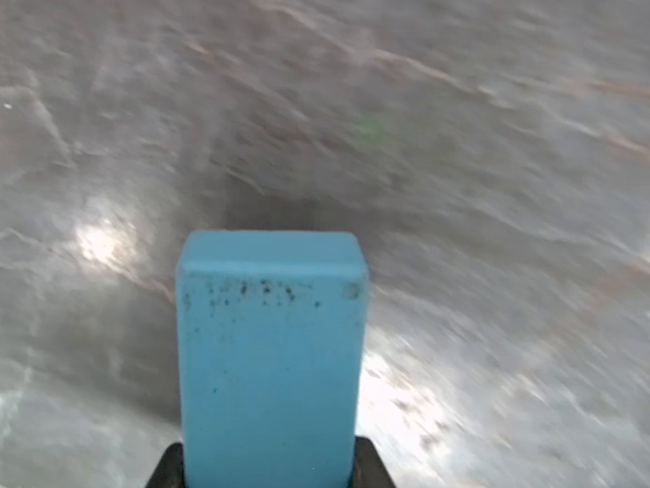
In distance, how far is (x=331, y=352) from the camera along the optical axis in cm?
7.3

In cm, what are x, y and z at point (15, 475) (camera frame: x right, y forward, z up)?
(-7.2, 10.3, -5.0)

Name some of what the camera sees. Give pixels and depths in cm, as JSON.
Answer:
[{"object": "blue bar", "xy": [270, 359], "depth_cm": 7.2}]

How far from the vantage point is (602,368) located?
11.3 cm

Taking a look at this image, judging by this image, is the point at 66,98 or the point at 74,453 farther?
the point at 74,453

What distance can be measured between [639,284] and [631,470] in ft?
0.152

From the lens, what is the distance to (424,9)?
8.2cm

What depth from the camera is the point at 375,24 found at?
8.2 cm

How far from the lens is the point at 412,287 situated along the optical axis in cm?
10.0

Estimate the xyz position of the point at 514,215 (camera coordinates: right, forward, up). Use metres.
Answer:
(0.037, 0.098, 0.006)

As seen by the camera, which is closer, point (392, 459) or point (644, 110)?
point (644, 110)

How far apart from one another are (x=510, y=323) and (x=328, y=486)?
51 mm

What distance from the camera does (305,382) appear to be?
0.243 feet

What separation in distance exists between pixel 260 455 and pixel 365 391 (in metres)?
0.035

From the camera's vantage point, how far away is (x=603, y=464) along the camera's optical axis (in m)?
0.123

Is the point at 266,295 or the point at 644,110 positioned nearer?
the point at 266,295

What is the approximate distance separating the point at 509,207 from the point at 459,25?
0.113ft

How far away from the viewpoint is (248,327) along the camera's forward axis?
0.069 metres
